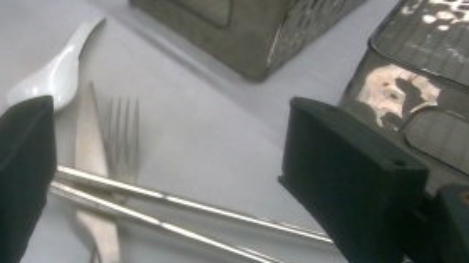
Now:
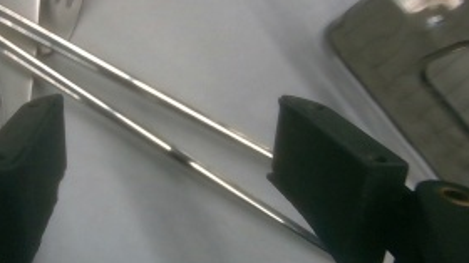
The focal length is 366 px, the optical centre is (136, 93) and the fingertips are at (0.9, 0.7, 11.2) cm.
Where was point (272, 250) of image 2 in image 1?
out of view
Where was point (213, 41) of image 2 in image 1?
[241, 163]
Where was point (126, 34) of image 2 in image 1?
[175, 173]
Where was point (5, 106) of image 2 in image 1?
[99, 254]
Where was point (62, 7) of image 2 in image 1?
[122, 164]
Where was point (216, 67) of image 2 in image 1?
[252, 182]
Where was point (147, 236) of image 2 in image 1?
out of view
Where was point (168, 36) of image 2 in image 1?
[207, 167]
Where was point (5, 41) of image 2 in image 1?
[87, 196]
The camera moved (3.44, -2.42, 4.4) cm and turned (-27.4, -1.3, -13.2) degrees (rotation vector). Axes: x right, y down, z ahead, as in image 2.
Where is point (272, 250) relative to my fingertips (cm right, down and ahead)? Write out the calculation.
Same point in image 1: out of view, so can't triangulate
Estimated depth ≈ 15.4 cm
Right of the camera = (x − centre x) × depth / focal length = (272 − 136) × 15.4 / 366 = 5.7 cm
Down from the camera = (y − centre y) × depth / focal length = (250 − 93) × 15.4 / 366 = 6.6 cm
Offset = (right, down, depth) − fingertips = (5.7, 6.6, 15.4) − (0.9, 0.7, 11.2) = (4.8, 5.9, 4.2) cm
Between the fingers? no
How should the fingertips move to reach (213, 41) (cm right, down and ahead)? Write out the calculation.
Same point in image 1: (241, 163)
Lens distortion: small
With the camera's turn undone = (241, 163) rotated by (27.4, 1.3, 13.2) degrees = (253, 10)
Parallax in x = 253 − 213 = 40 px
Pixels from centre = 253 − 136 = 117 px
Depth = (focal length × move right − pixels from centre × move ahead) / parallax = (366 × 3.44 − 117 × 4.4) / 40 = (1259.04 − 514.8) / 40 = 744.24 / 40 = 18.6 cm
Right of the camera = (x − centre x) × depth / focal length = (213 − 136) × 18.6 / 366 = 3.9 cm
Down from the camera = (y − centre y) × depth / focal length = (41 − 93) × 18.6 / 366 = -2.6 cm
Offset = (right, down, depth) − fingertips = (3.9, -2.6, 18.6) − (0.9, 0.7, 11.2) = (3.0, -3.3, 7.4) cm
Between the fingers? no
